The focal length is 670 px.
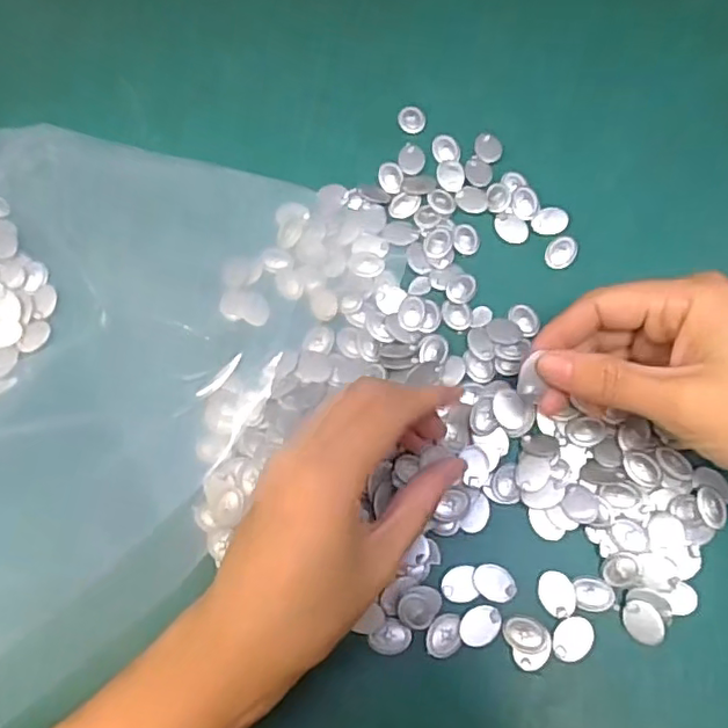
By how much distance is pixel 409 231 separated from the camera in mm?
358

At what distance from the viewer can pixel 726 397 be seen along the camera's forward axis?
22.9 centimetres

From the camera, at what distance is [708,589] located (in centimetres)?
29.2

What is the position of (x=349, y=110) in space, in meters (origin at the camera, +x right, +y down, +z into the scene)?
(-0.008, -0.149, 0.391)

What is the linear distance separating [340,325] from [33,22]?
0.286 m

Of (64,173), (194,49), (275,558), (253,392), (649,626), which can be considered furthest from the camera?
(194,49)

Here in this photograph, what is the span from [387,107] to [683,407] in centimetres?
24.8

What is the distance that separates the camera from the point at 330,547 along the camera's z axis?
0.749 ft

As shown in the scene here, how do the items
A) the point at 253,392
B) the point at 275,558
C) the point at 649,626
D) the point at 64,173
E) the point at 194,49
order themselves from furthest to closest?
1. the point at 194,49
2. the point at 64,173
3. the point at 253,392
4. the point at 649,626
5. the point at 275,558

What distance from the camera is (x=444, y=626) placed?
0.293 m

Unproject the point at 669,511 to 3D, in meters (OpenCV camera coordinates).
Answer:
(0.137, 0.066, 0.299)

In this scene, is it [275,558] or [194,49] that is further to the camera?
[194,49]

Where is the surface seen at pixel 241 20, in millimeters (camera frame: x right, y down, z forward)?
(-76, -213, 413)

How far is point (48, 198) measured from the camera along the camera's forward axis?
1.195 feet

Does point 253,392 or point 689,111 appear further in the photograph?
point 689,111

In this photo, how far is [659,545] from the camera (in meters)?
0.293

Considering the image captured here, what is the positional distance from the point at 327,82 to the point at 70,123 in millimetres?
152

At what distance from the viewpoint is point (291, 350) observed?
13.36 inches

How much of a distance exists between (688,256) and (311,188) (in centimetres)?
20.5

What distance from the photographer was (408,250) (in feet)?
1.160

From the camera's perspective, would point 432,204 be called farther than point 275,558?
Yes

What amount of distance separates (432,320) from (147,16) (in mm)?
271

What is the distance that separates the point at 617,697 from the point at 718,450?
0.125 m
